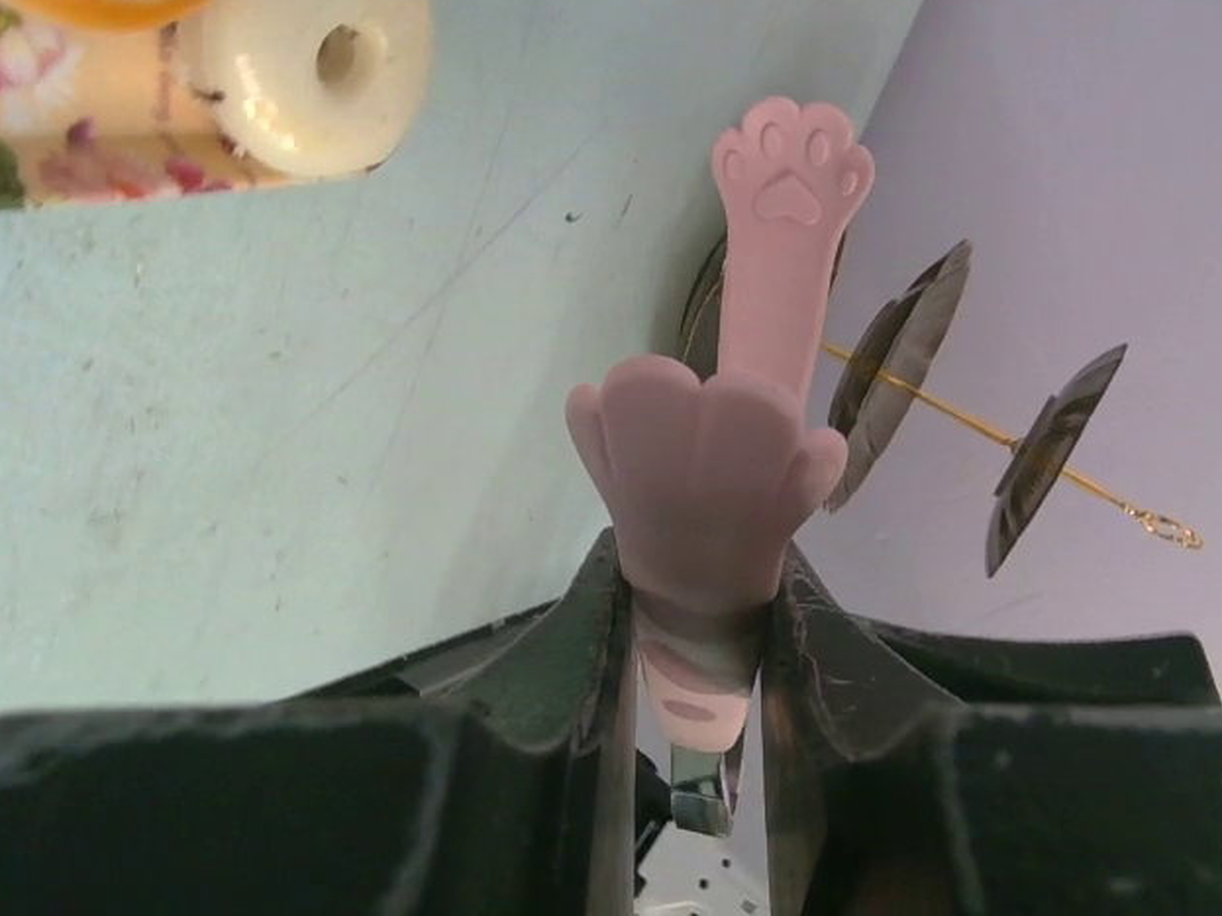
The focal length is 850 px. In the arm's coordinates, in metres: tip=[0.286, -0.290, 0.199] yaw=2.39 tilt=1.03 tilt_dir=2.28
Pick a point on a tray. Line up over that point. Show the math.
Tray: pixel (44, 116)
Spot straight below the gripper: (91, 210)
Gap right in the image ≈ 0.009 m, after correcting for the viewing angle (in raw pixels, the point is left of the landing spot)
Gap up in the image ≈ 0.015 m
Image right, in the arm's axes = (cos(yaw), sin(yaw)) = (cos(2.39), sin(2.39)) = (-0.731, 0.683)
Image up, in the arm's axes = (-sin(yaw), cos(yaw)) = (-0.683, -0.731)
Move = gap right × image right + gap up × image up = 0.009 × (-0.731, 0.683) + 0.015 × (-0.683, -0.731) = (-0.017, -0.005) m
Target = tip + move = (0.286, -0.290) + (-0.017, -0.005) = (0.269, -0.295) m
Length of the move = √((-0.017)² + (-0.005)²) = 0.018 m
Lined up before the move (within 0.02 m)? 0.018 < 0.02, so yes
